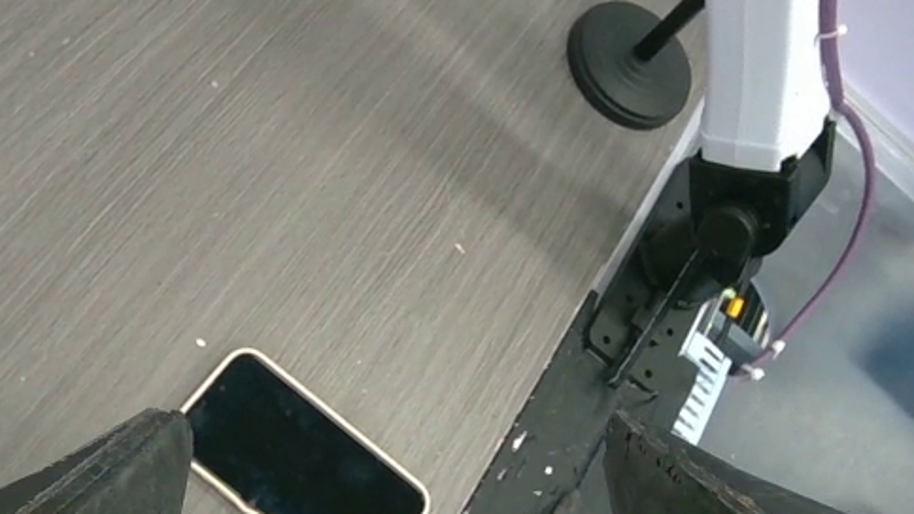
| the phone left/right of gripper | Left. |
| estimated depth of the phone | 42.3 cm. |
